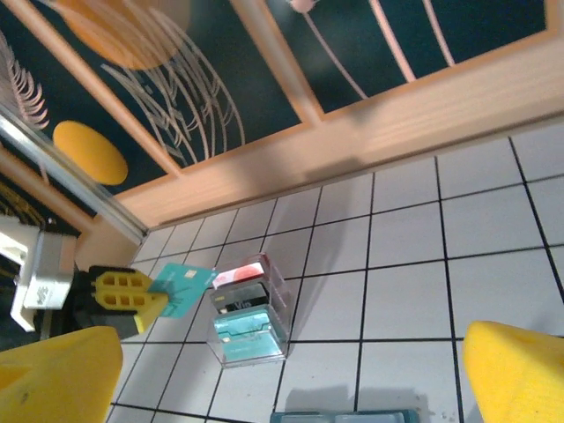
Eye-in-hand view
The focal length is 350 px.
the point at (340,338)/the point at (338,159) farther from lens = The point at (338,159)
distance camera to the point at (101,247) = 34.7 inches
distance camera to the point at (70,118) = 28.7 inches
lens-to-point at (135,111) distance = 26.5 inches
